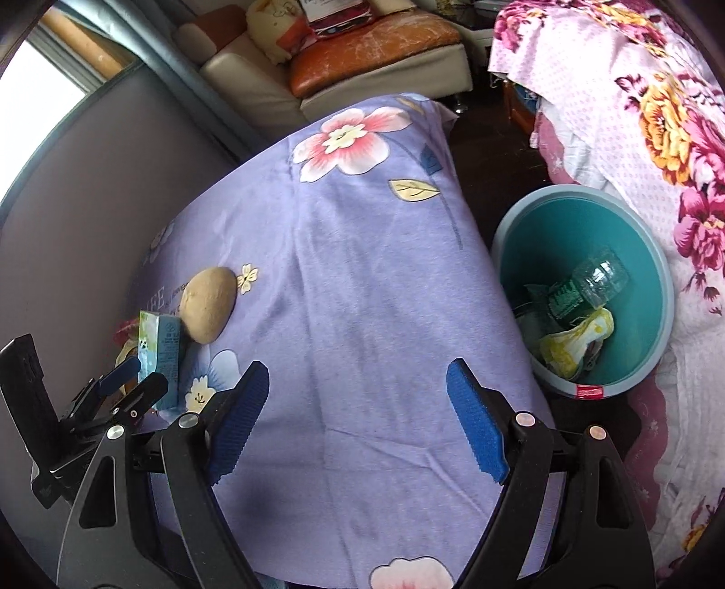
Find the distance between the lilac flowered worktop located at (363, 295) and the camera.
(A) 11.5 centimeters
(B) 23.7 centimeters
(B)
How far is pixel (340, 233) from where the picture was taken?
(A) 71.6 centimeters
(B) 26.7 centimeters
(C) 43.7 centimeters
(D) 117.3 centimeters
(B)
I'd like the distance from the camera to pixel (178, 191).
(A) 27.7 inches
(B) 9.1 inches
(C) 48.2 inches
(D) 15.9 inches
(A)
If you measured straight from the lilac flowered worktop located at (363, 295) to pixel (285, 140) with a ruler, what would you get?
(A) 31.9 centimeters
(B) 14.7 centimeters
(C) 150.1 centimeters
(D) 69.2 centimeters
(A)
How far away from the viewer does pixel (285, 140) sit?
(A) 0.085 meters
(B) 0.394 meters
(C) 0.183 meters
(B)
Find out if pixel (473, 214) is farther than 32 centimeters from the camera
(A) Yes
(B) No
(A)
